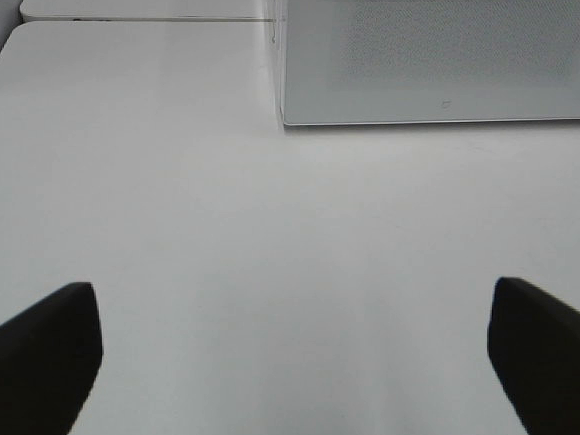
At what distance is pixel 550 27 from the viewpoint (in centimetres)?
43.1

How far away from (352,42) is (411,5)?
0.057 m

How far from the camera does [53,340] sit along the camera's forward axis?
3.97 inches

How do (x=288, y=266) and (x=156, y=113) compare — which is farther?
(x=156, y=113)

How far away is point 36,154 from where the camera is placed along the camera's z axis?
50.1 centimetres

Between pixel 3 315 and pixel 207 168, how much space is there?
0.684 ft

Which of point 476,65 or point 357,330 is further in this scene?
point 476,65

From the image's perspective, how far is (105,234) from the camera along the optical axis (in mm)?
437

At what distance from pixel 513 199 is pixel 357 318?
197 millimetres

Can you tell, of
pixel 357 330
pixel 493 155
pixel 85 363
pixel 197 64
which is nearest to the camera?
pixel 85 363

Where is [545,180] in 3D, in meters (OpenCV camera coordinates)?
(0.246, -0.036, 0.473)

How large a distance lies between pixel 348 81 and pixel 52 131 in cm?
31.3

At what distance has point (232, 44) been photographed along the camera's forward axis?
626 millimetres

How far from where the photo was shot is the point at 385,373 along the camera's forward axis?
1.177ft

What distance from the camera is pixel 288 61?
443 millimetres

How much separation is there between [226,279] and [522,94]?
0.343 metres

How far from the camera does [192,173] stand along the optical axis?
0.483m

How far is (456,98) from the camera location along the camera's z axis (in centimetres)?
48.9

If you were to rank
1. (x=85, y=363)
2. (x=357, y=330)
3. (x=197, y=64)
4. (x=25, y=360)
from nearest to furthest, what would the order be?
(x=25, y=360) → (x=85, y=363) → (x=357, y=330) → (x=197, y=64)

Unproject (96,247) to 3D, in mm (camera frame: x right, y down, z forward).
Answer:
(-165, 25, 429)

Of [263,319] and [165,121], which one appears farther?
[165,121]

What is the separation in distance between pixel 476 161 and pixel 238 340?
29.2cm

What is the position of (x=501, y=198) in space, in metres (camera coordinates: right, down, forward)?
(0.197, -0.018, 0.459)
